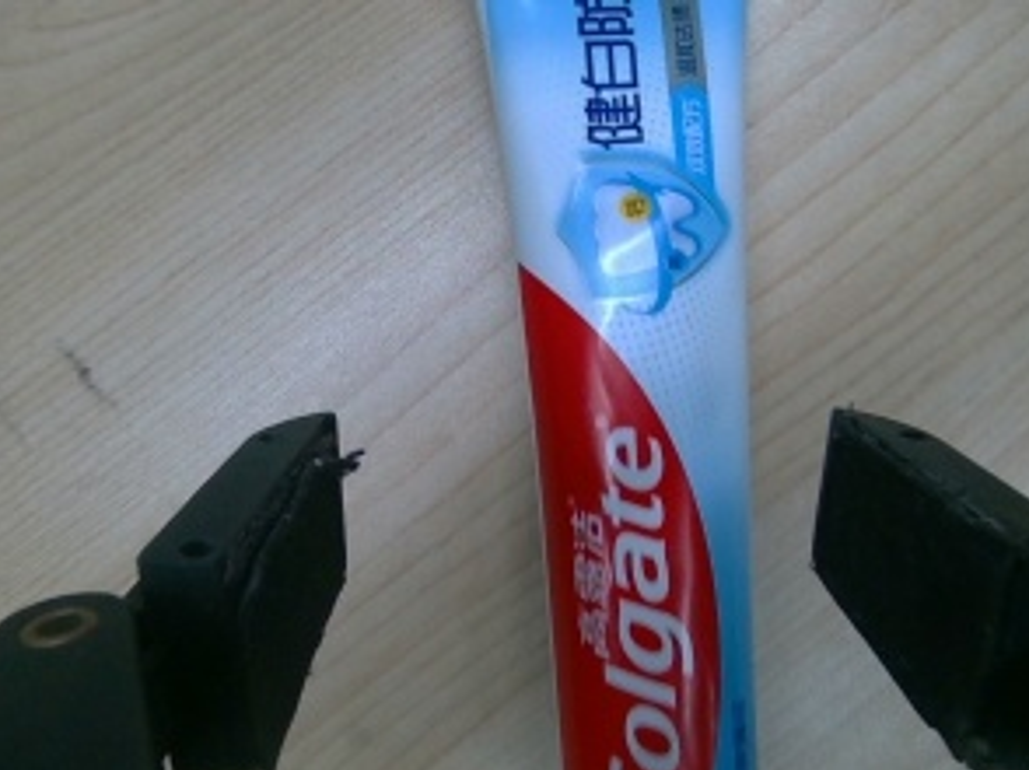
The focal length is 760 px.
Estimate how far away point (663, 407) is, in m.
0.133
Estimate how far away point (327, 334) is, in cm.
16.5
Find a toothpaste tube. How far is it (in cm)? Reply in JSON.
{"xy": [614, 75], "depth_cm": 13.9}
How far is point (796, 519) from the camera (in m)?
0.163
